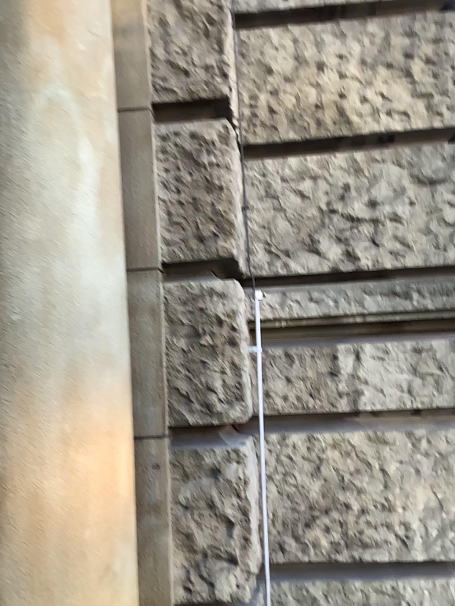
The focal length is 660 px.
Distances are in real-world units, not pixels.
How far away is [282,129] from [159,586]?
1632mm

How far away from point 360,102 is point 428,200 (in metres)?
0.45

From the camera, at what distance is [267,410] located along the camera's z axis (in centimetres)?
235

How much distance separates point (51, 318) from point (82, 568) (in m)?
0.52

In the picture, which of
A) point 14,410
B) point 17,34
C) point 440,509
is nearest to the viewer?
point 14,410

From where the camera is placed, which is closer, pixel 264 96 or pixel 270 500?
pixel 270 500

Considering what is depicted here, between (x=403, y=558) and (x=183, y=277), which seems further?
(x=403, y=558)

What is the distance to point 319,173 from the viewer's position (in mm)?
2435

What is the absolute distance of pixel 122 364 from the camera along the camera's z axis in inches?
58.3

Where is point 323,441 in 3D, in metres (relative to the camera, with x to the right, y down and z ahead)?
(0.34, 0.49, 2.31)

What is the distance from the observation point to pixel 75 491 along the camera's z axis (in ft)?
4.47

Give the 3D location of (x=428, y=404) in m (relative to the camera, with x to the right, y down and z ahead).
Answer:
(0.70, 0.36, 2.30)

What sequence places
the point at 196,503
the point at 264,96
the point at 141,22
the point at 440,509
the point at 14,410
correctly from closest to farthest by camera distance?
the point at 14,410 → the point at 196,503 → the point at 141,22 → the point at 440,509 → the point at 264,96

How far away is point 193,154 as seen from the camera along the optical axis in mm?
2061

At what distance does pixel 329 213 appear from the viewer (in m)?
2.42

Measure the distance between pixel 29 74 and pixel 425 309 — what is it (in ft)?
4.94

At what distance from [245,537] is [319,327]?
838 millimetres

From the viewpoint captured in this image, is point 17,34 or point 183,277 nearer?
point 17,34

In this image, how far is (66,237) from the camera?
143cm

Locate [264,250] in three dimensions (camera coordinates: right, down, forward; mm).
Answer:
(137, -195, 2433)

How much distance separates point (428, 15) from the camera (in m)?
2.45

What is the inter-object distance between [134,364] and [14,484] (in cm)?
68

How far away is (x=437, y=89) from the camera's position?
242cm
